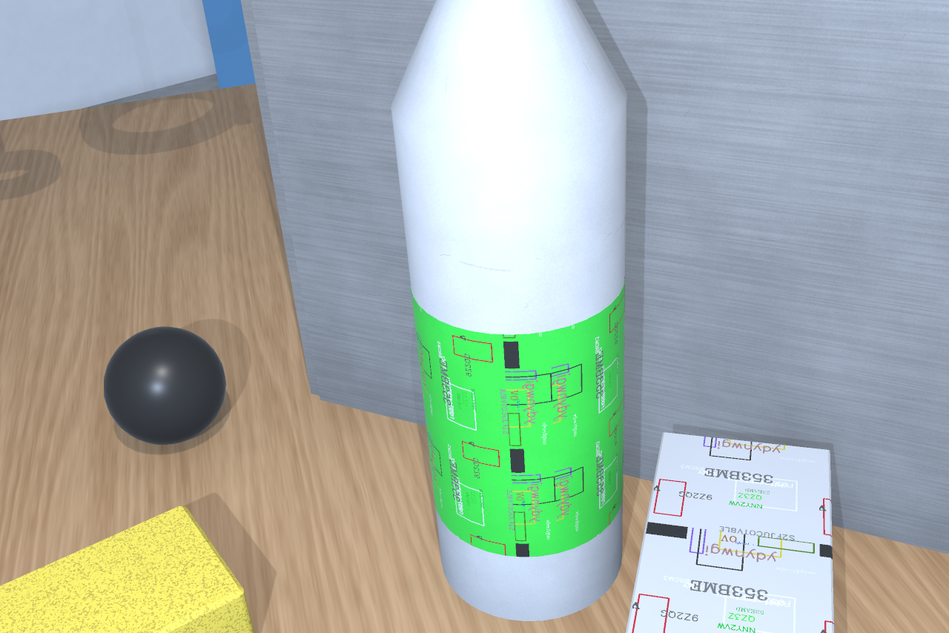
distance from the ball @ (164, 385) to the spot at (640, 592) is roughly 292 millimeters
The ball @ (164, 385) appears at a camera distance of 577 millimeters.
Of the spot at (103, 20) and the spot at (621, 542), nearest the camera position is the spot at (621, 542).
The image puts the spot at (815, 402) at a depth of 496 millimeters.
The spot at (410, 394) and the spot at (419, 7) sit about 223 millimeters from each other.
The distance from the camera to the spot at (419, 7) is 482 millimeters.
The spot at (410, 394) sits 609 millimeters from the camera.
